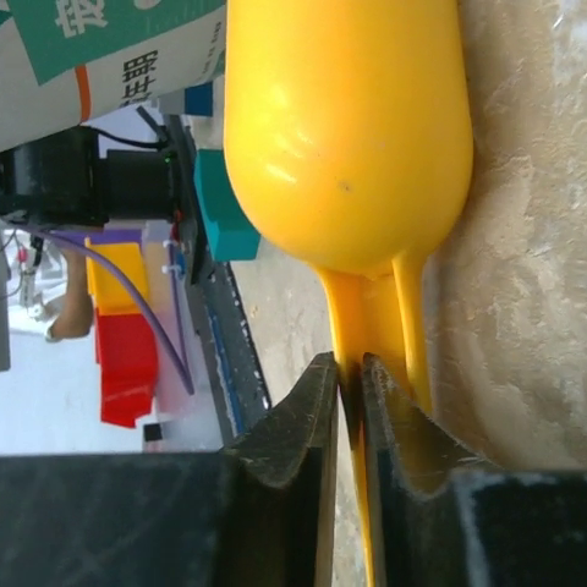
Q: How far in front of the tool tip does the yellow scoop at (347, 125) sit along the tool axis, ignoring sideways offset, in inches? Just the number.
A: 0.8
